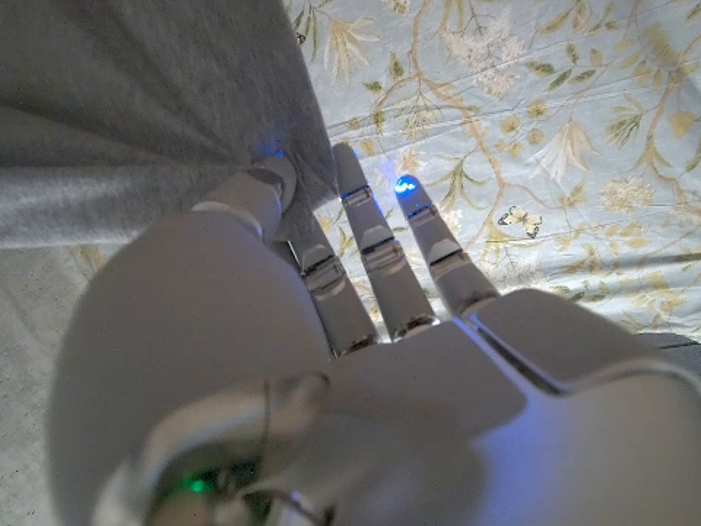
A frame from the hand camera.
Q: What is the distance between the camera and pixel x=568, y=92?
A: About 24.5 in.
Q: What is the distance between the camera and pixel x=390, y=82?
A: About 25.6 in.
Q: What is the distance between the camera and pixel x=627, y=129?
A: About 24.8 in.
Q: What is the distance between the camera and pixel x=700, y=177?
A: About 25.3 in.
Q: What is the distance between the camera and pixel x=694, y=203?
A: About 26.0 in.
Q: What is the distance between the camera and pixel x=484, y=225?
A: About 28.7 in.
